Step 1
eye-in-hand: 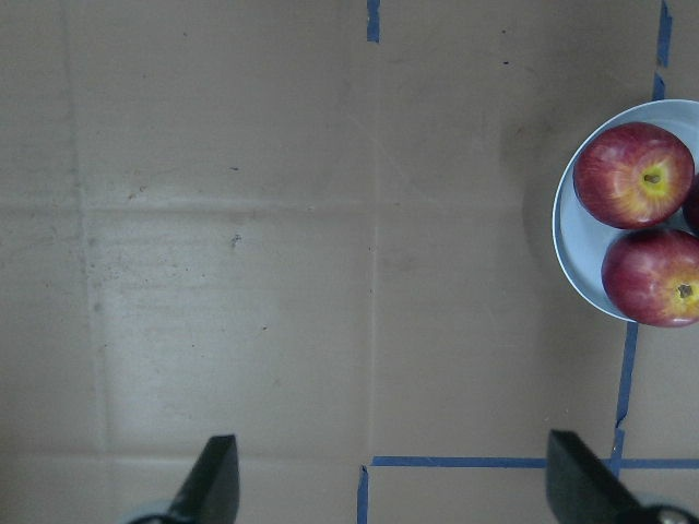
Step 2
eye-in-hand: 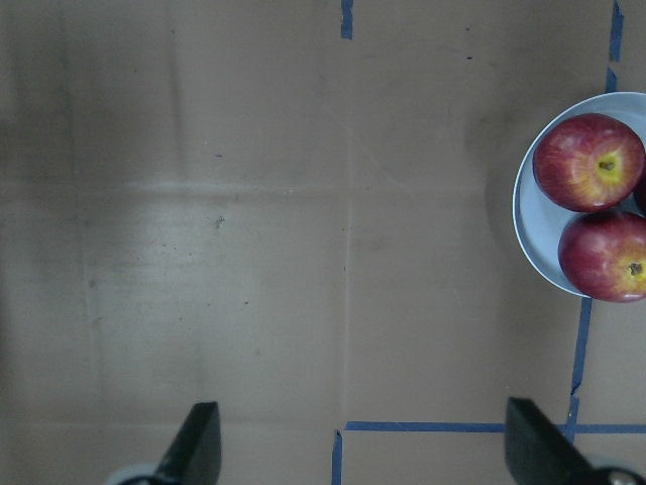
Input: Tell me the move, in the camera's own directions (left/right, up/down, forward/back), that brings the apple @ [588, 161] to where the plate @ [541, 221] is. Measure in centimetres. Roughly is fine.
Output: left 0 cm, down 4 cm and forward 7 cm
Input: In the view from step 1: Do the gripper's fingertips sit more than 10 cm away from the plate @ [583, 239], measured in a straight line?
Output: yes
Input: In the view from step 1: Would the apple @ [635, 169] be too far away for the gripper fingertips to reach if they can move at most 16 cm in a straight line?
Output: yes
